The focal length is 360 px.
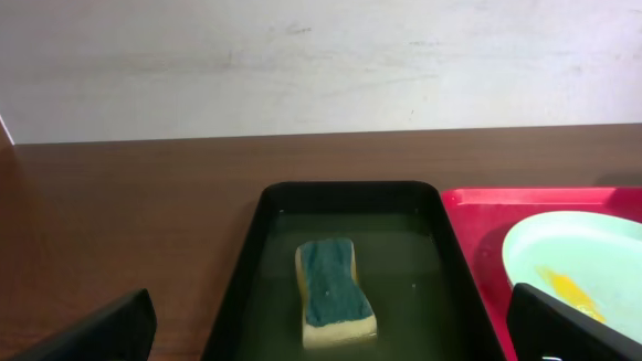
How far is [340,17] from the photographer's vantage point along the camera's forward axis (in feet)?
1.752

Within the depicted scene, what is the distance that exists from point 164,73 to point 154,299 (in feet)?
1.288

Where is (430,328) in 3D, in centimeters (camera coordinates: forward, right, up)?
(27.4, 8.5, -11.4)

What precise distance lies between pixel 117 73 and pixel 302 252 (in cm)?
46.7

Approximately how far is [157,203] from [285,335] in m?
0.269

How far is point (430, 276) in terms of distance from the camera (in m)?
0.320

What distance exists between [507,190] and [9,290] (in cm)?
52.1

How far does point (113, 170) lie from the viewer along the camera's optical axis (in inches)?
21.36

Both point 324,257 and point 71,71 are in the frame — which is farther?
point 71,71

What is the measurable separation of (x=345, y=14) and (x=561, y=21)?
33.2cm

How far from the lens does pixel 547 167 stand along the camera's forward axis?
48.9 centimetres

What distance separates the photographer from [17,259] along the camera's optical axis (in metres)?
0.375

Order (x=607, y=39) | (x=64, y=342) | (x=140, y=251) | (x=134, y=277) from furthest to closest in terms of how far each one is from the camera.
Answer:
(x=607, y=39)
(x=140, y=251)
(x=134, y=277)
(x=64, y=342)

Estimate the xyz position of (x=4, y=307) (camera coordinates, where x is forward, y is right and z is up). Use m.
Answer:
(0.322, -0.276, -0.111)

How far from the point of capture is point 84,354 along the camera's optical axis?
7.1cm

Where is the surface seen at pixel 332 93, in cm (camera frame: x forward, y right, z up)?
(59.2, 1.9, 14.4)

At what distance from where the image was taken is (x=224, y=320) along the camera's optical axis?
0.260 m

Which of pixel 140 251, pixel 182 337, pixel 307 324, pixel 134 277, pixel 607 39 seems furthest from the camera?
pixel 607 39

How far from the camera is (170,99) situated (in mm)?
600

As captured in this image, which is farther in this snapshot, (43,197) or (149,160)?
(149,160)

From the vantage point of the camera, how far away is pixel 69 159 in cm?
58.0

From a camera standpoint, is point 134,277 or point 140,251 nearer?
point 134,277

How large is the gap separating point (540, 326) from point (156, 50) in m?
0.617
